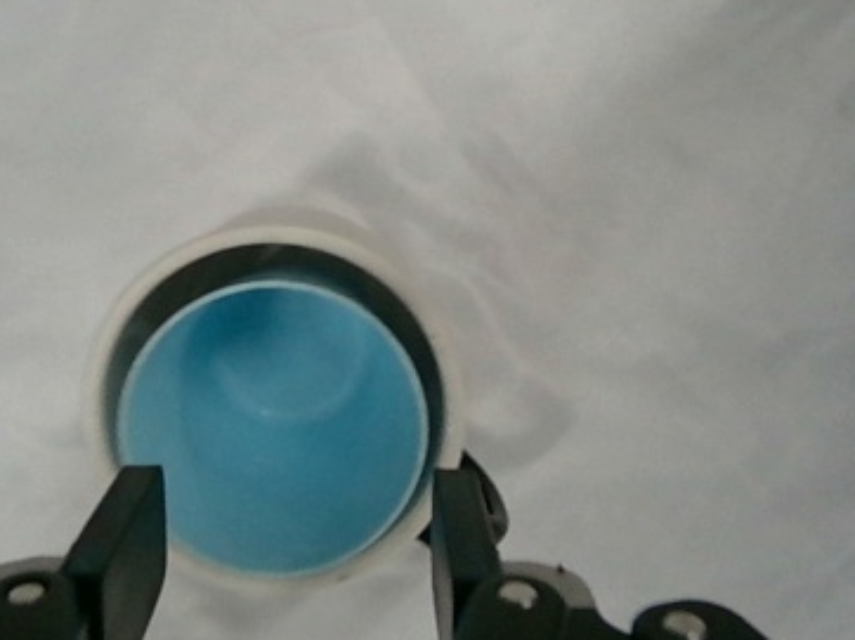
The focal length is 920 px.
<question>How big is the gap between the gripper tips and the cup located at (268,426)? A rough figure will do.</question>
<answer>10 centimeters</answer>
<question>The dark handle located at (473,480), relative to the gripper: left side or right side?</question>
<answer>right</answer>
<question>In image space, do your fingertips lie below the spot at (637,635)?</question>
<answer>no</answer>
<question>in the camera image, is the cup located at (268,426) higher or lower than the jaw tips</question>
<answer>higher</answer>
